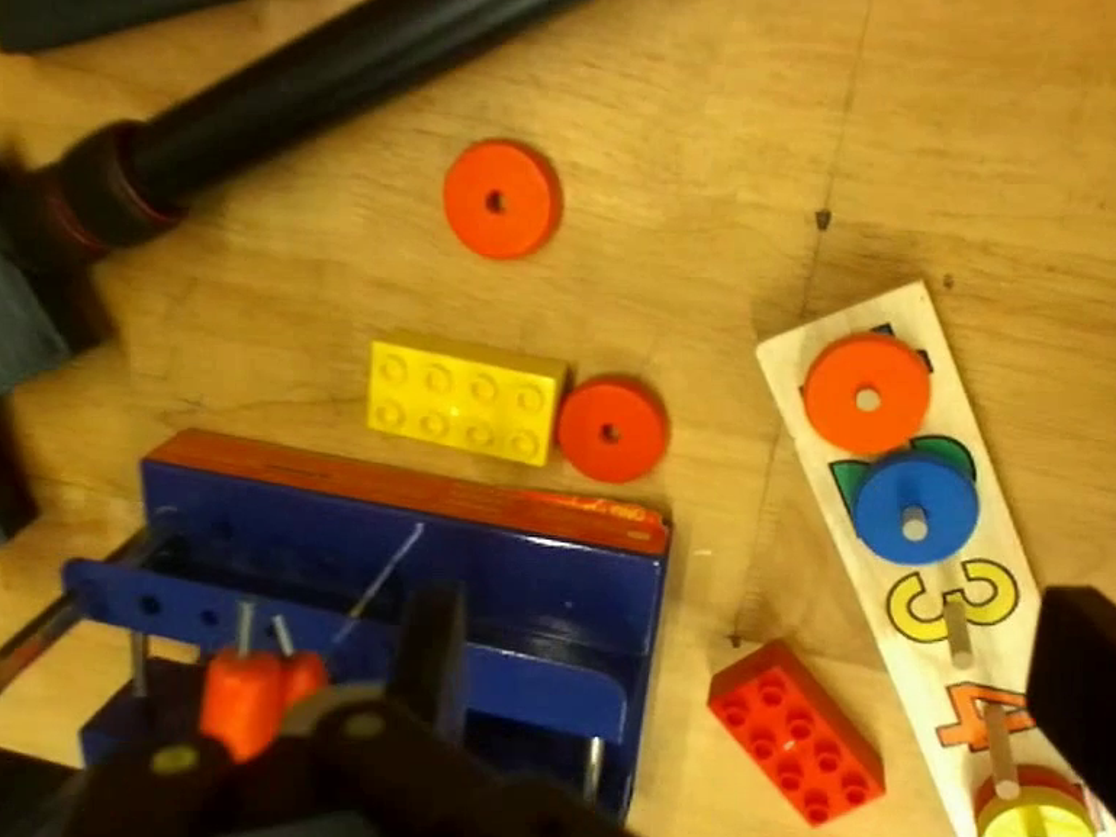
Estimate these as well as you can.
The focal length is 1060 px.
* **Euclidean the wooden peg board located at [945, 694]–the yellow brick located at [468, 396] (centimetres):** 19.3
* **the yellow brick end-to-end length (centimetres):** 6.5
